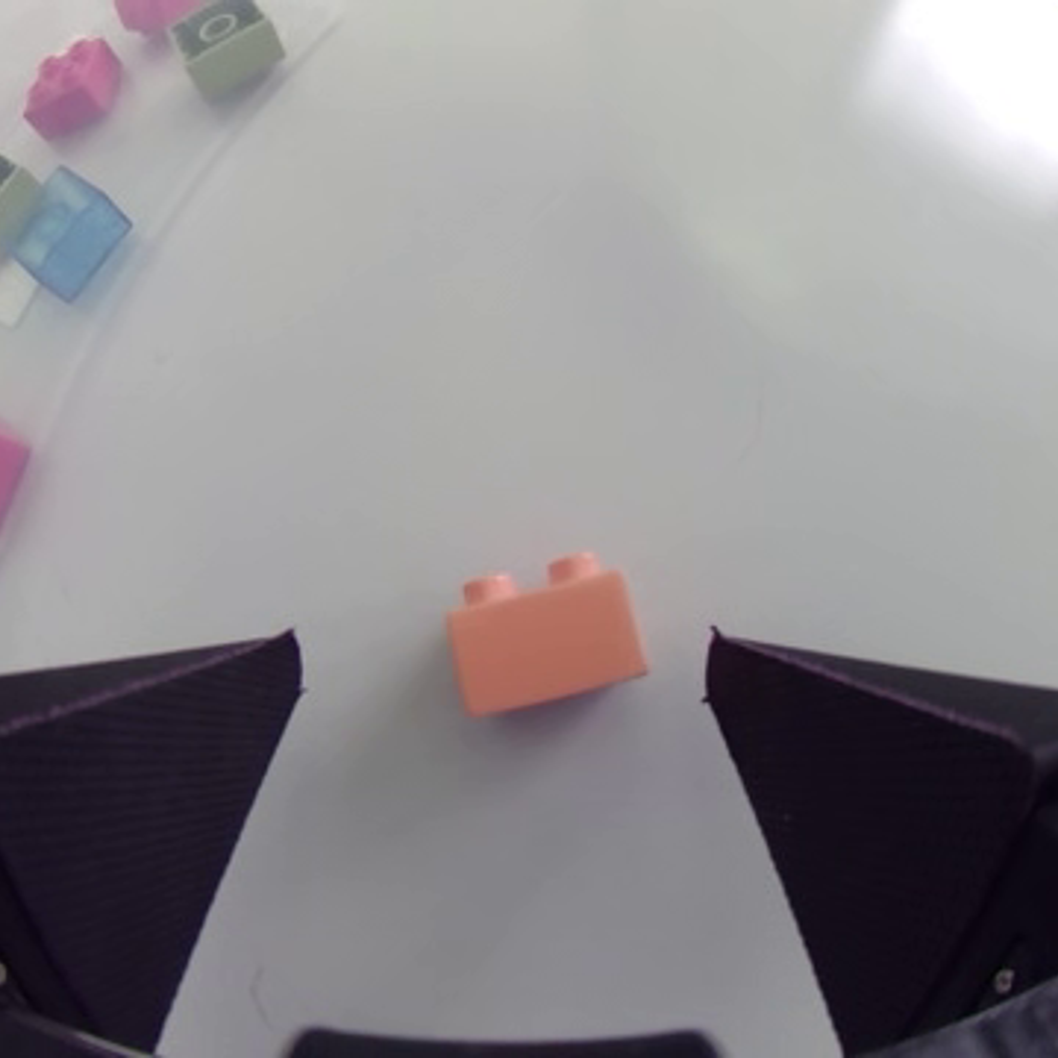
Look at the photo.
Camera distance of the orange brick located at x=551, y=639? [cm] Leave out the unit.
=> 11.0
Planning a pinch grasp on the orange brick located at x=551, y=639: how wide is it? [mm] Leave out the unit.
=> 19
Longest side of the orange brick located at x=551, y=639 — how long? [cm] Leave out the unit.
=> 3.1
